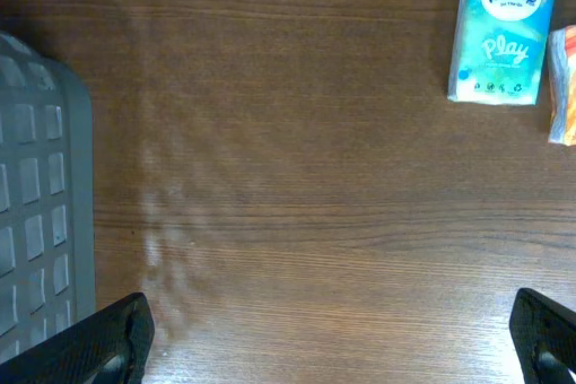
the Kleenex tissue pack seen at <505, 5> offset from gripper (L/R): Right: 10.6 cm.
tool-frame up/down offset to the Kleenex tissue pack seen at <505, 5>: Up: 7.1 cm.
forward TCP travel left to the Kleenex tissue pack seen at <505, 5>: 18.0 cm.
